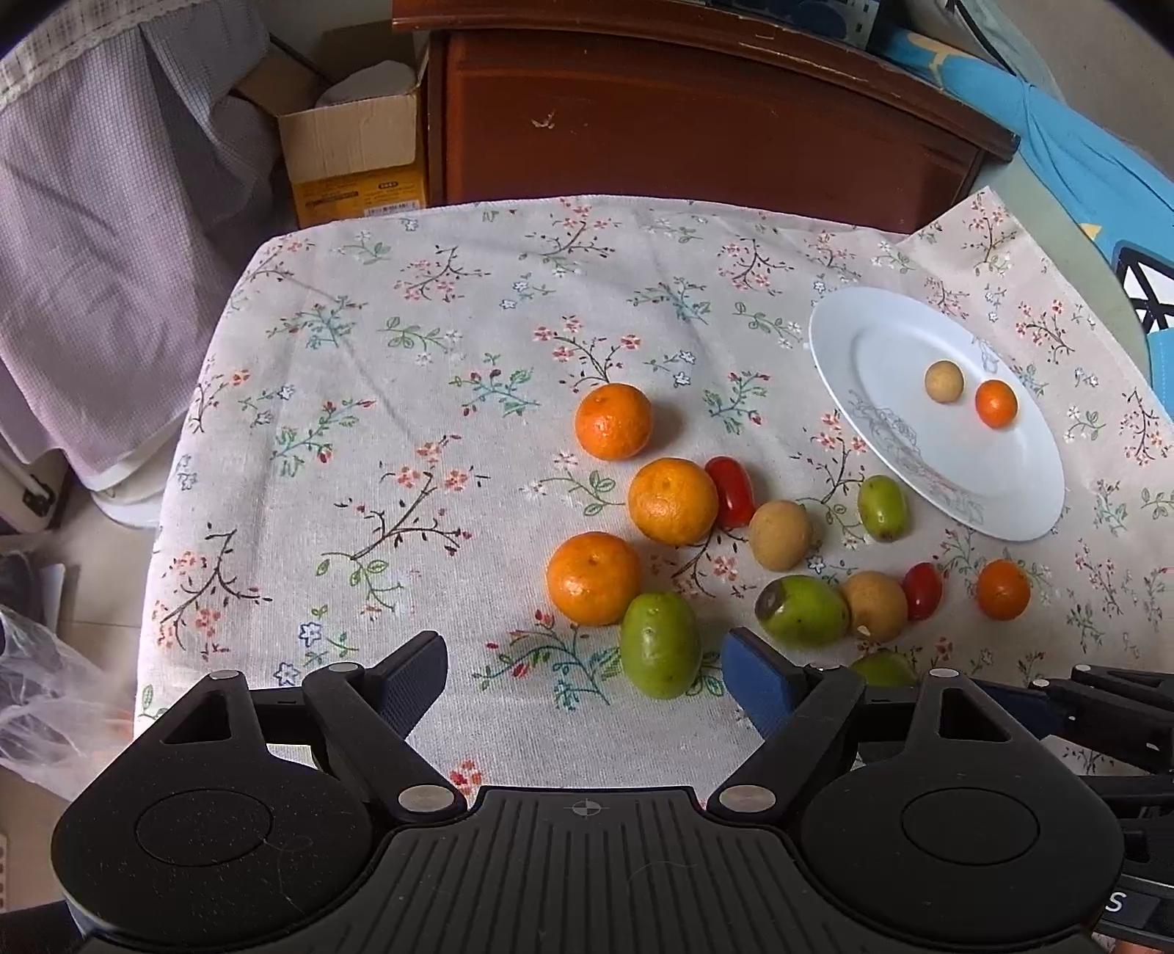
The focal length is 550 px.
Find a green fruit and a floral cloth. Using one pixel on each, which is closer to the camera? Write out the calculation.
Green fruit: pixel (658, 630), depth ≈ 17.1 cm
Floral cloth: pixel (381, 475), depth ≈ 22.0 cm
Comparison: 17.1 < 22.0
Answer: green fruit
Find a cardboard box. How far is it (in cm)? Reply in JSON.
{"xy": [352, 157], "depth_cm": 37.9}
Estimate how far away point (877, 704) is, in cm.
8.6
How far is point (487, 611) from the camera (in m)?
0.195
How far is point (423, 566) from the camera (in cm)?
20.1
